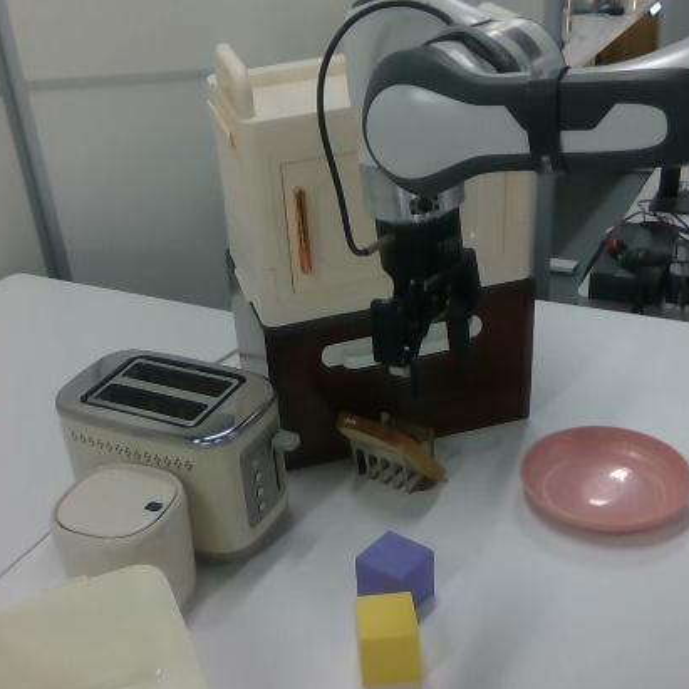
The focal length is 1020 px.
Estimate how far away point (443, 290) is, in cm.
94.0
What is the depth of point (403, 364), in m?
0.92
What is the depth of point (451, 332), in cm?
100.4
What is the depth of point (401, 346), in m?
0.90
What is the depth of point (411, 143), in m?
0.72
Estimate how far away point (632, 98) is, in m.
0.63
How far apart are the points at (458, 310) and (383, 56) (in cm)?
26.6
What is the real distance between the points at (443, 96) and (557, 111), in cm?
8.0
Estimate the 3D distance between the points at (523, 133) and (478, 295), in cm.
32.6
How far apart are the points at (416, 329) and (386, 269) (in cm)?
6.0
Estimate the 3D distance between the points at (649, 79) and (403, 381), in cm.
37.7
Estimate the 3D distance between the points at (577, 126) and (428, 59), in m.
0.12
